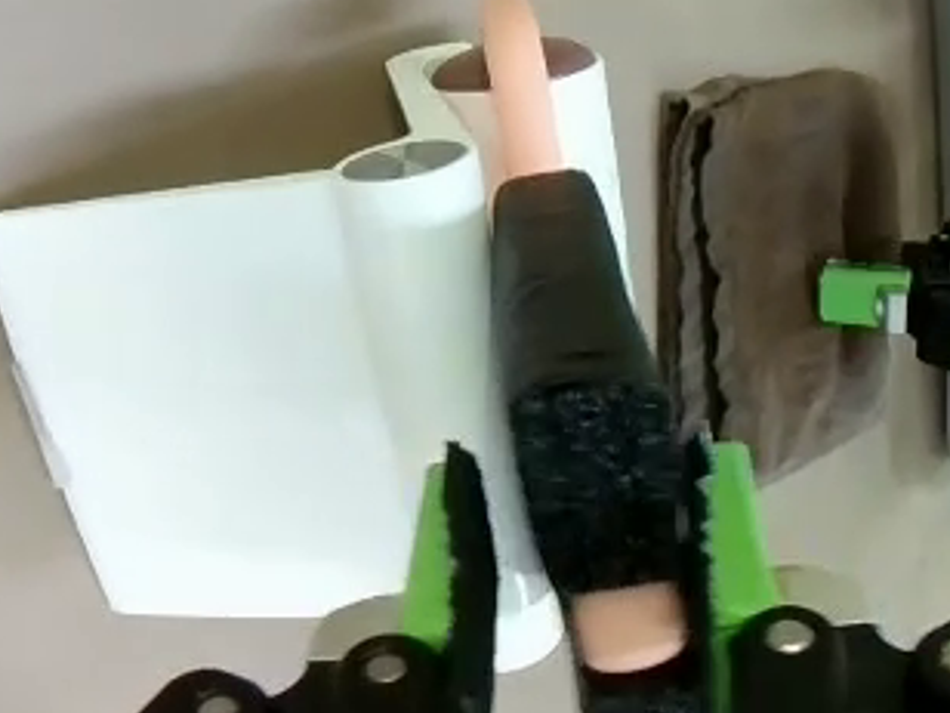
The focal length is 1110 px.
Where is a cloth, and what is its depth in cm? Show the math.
Position in the image: (775, 162)
Opposite edges: (771, 477), (783, 79)
Apparent size = sqrt((783 - 771)**2 + (477 - 79)**2) = 398 px
True size ~ 15.8 cm
Distance = focal length * true size / apparent size = 1110 * 15.8 / 398 = 44.1 cm
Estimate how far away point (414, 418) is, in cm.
19.9
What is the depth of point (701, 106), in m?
0.37
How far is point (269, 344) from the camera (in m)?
0.21
